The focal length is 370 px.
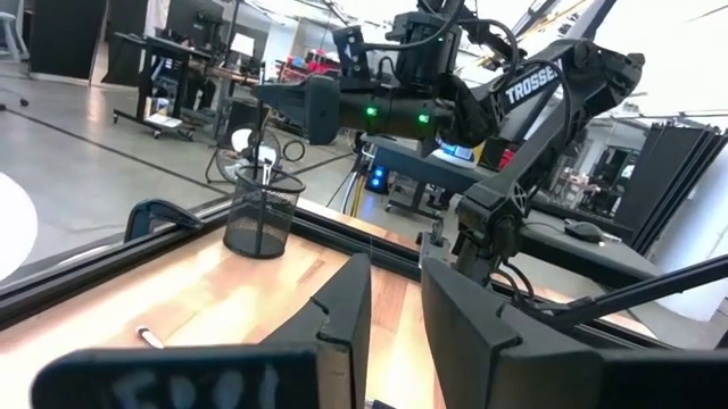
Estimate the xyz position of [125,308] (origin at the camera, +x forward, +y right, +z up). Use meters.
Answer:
(0.316, -0.209, -0.087)

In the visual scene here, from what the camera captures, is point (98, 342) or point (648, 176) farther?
point (648, 176)

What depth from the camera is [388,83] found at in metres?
0.399

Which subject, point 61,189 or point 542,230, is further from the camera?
point 61,189

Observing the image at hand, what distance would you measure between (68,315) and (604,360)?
0.372m

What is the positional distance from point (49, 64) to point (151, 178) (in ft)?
8.986

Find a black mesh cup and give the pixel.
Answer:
[263,222]

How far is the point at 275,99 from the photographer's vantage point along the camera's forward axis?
1.307 ft

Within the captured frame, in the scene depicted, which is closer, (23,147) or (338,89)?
(338,89)

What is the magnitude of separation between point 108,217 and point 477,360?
2484 millimetres

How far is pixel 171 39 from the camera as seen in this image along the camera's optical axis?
368.4 cm

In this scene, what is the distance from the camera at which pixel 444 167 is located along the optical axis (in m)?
0.826

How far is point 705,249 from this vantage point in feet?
10.790

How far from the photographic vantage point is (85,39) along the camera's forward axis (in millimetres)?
4305

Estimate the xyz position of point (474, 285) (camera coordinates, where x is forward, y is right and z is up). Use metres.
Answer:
(0.084, 0.024, -0.018)

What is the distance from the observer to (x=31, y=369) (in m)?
0.242

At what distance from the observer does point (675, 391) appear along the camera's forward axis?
38 mm

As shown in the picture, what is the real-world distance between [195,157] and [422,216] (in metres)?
2.300
